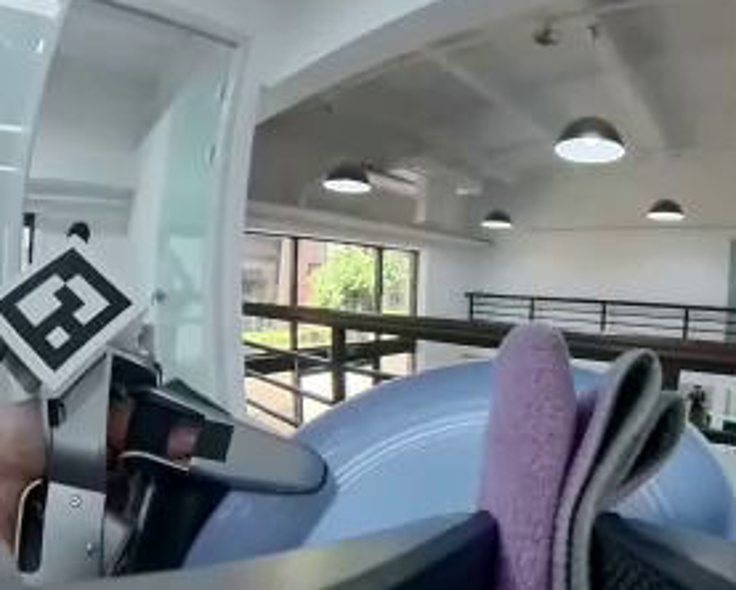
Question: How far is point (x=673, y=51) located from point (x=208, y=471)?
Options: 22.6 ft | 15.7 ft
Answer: 15.7 ft

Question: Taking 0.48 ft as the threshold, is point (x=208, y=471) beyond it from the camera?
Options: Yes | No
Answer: Yes

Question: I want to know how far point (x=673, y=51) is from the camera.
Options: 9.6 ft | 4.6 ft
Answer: 9.6 ft

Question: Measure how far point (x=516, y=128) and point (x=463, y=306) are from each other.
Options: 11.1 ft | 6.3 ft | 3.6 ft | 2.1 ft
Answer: 11.1 ft

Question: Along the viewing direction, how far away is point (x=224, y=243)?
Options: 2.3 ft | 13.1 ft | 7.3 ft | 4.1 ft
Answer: 7.3 ft

